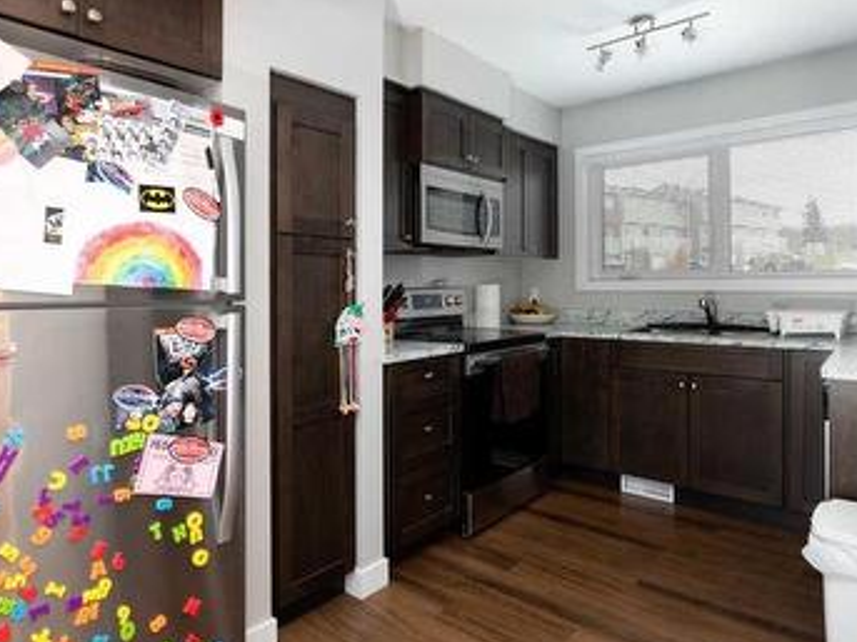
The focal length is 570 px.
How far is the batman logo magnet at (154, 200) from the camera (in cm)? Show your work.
Endpoints: (137, 198), (176, 198)
Physical size ≈ 8.6 cm
Size in pixels = 176 − 137 = 39 px
Distance = focal length × physical size ÷ size in pixels = 570 × 8.6 ÷ 39 = 125.7 cm
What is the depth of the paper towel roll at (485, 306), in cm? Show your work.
Endpoints: (487, 283), (487, 328)
Physical size ≈ 27.8 cm
Size in pixels = 328 − 283 = 45 px
Distance = focal length × physical size ÷ size in pixels = 570 × 27.8 ÷ 45 = 352.1 cm
